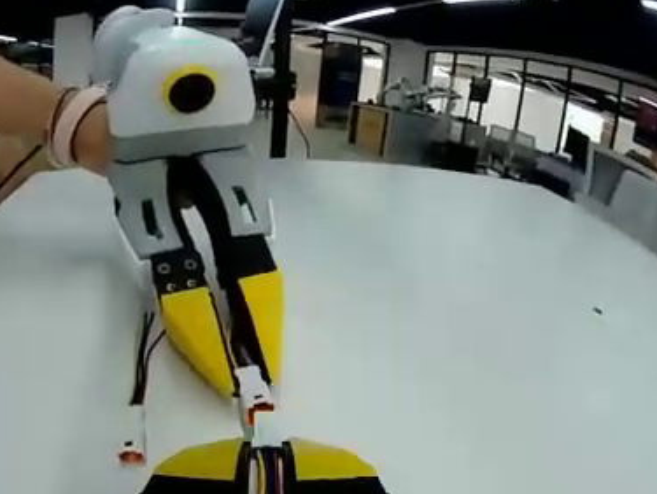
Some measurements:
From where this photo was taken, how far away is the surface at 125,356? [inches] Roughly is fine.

6 inches

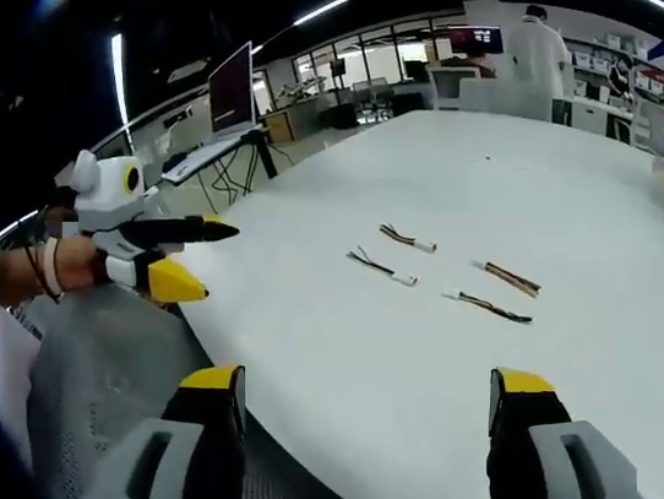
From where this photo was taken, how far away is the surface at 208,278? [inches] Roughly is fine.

15 inches

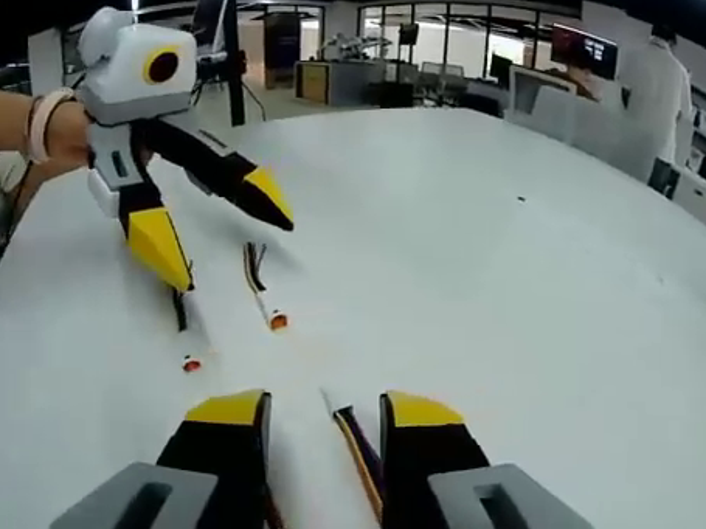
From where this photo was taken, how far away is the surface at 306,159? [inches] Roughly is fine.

17 inches

